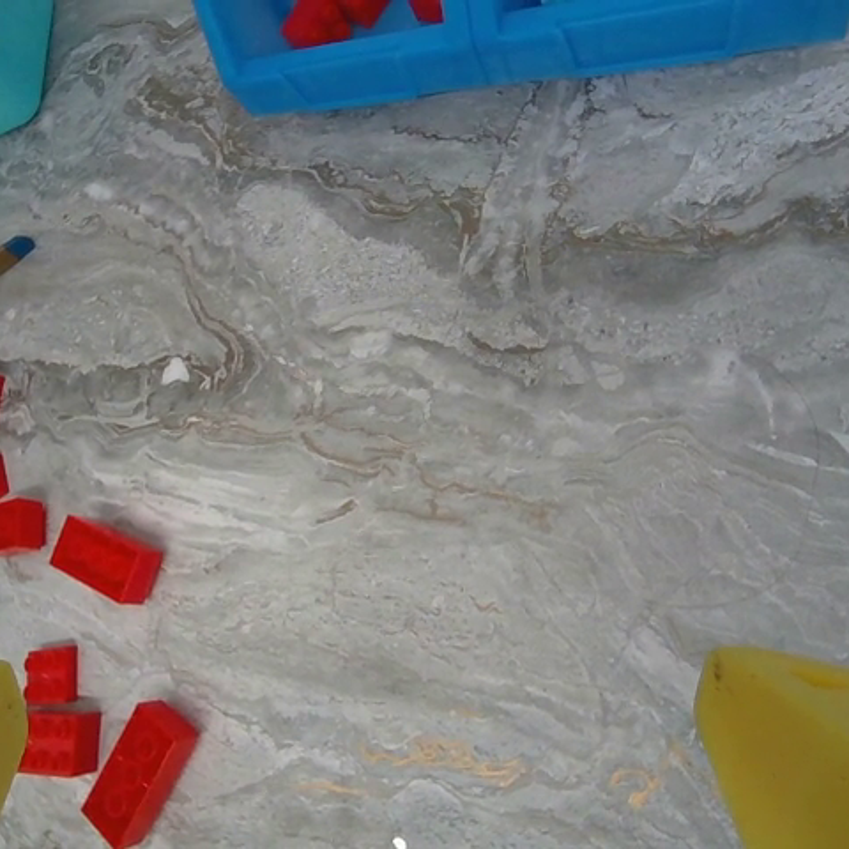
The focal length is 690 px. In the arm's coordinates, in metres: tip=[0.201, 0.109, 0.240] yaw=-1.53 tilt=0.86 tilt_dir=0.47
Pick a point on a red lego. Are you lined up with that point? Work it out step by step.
Red lego: pixel (151, 752)
Spot straight below the gripper: (600, 660)
Gap right in the image: about -0.218 m
Gap up in the image: about -0.041 m
Image right, in the arm's axes = (cos(yaw), sin(yaw)) = (cos(-1.53), sin(-1.53)) = (0.041, -0.999)
Image up, in the arm's axes = (-sin(yaw), cos(yaw)) = (0.999, 0.041)
Move = gap right * image right + gap up * image up = -0.218 * (0.041, -0.999) + (-0.041) * (0.999, 0.041) = (-0.050, 0.216) m
New position = tip + move = (0.201, 0.109) + (-0.050, 0.216) = (0.151, 0.325) m
Distance to move = sqrt((-0.050)^2 + 0.216^2) = 0.222 m
Lined up (within 0.02 m)? 0.222 >= 0.02, so no
